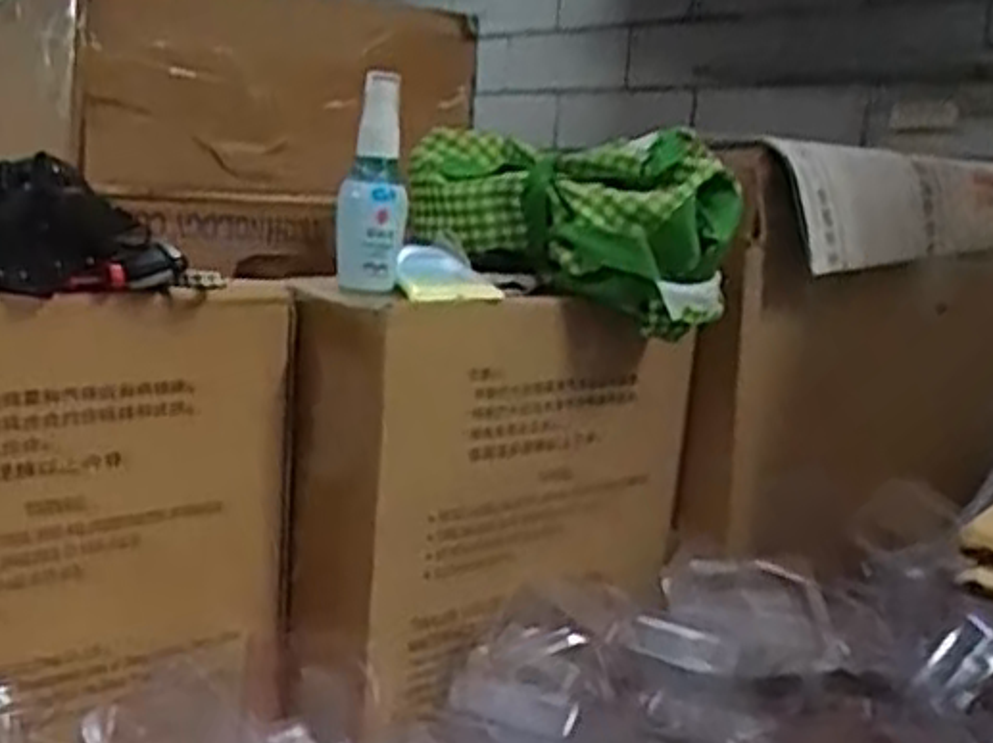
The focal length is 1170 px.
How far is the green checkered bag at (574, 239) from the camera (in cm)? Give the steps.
Edge pixels: (408, 225), (740, 225)
True size ≈ 20.5 cm
Size in the image = 740 - 408 = 332 px
Distance = focal length * true size / size in the image = 1170 * 20.5 / 332 = 72.2 cm
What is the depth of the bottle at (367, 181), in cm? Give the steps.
Edge pixels: (389, 70), (361, 294)
True size ≈ 12.6 cm
Size in the image = sqrt((389 - 361)^2 + (294 - 70)^2) = 226 px
Distance = focal length * true size / size in the image = 1170 * 12.6 / 226 = 65.2 cm
